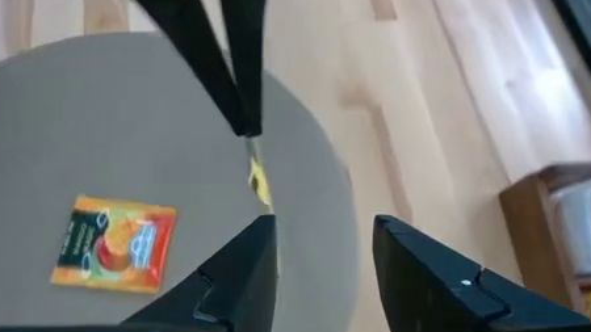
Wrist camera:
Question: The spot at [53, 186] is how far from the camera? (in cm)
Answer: about 33.0cm

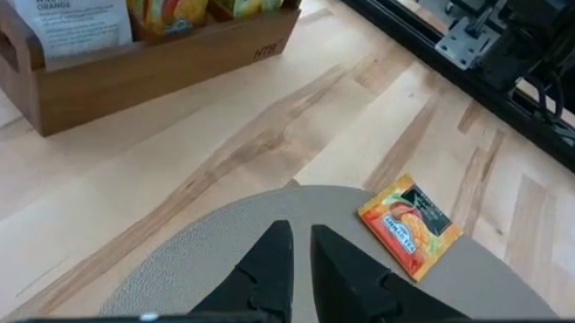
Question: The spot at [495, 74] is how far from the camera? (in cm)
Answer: about 49.5cm

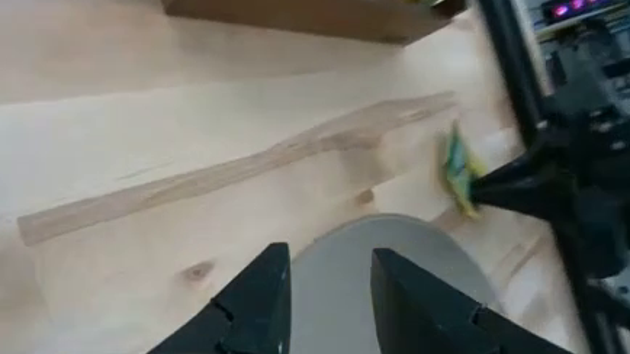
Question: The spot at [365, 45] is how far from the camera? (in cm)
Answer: about 37.7cm

